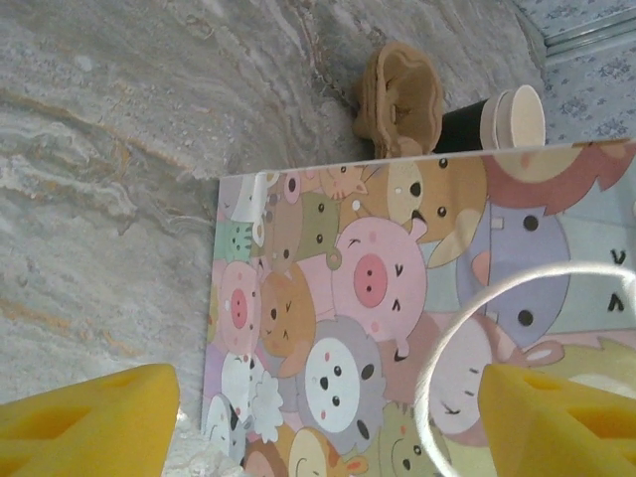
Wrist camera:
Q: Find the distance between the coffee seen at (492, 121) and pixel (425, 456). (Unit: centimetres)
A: 34.3
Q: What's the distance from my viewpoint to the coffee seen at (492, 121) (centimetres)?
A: 39.9
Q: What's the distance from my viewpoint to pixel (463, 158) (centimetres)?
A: 15.9
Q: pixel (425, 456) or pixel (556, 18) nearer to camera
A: pixel (425, 456)
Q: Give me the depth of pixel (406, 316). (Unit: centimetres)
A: 17.6
